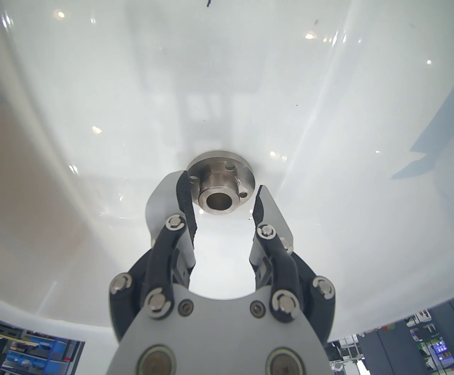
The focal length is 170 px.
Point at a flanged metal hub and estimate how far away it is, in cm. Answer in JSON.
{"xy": [220, 178], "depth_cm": 11.8}
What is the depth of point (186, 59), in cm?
8.5
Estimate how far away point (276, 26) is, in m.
0.077
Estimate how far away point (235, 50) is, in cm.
8.4
